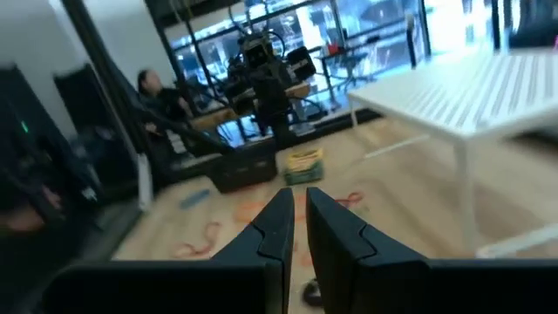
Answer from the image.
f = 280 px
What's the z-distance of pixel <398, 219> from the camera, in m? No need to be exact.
Roughly 0.37 m
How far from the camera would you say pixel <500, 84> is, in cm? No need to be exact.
Roughly 30 cm
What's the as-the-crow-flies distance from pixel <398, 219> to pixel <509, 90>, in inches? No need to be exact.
Roughly 7 in
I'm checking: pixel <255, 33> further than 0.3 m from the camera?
Yep
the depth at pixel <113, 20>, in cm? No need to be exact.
Roughly 307 cm
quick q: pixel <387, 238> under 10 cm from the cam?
Yep
